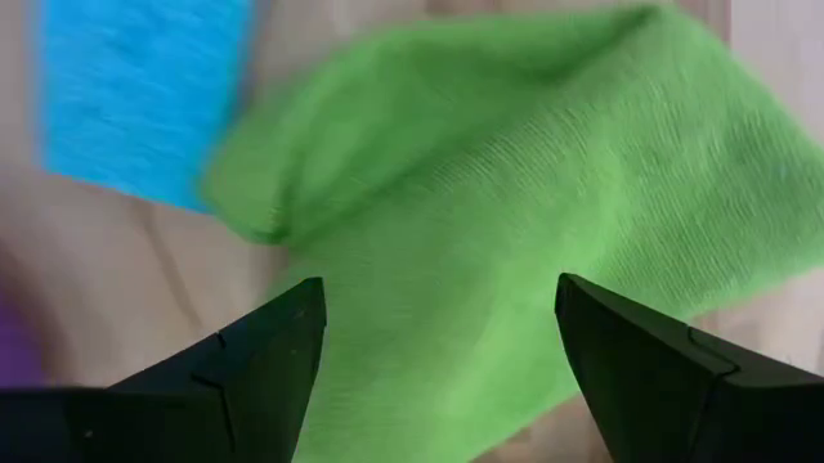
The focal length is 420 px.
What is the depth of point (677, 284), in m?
0.15
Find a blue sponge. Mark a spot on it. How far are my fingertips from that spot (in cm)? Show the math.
Where the fingertips would meet: at (450, 300), depth: about 10.9 cm
Blue sponge: at (142, 57), depth: about 13.6 cm
Ahead = object depth - fingertip depth = 13.6 - 10.9 = 2.7 cm
Right of the fingertips: about -9.8 cm
Down from the fingertips: about -7.5 cm
Distance = sqrt(ahead^2 + right^2 + down^2) = sqrt(2.7^2 + (-9.8)^2 + (-7.5)^2) = 12.6 cm
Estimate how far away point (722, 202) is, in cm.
14.5
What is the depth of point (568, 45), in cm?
14.0
